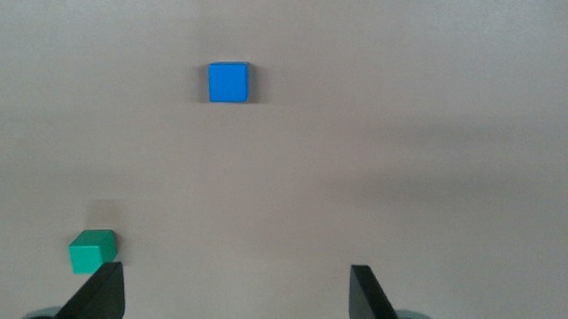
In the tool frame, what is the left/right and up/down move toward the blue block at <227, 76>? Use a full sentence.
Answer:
In the wrist camera view, aligning the jaws with the blue block at <227, 76> takes a move of 1.4 inches to the left and 3.8 inches up.
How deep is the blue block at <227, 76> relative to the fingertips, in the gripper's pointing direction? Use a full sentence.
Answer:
Measured along the approach axis, the fingertips are short of the blue block at <227, 76> by 13.9 inches.
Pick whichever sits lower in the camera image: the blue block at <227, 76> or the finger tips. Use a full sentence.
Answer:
The finger tips are lower in the camera image.
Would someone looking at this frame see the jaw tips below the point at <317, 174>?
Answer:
Yes.
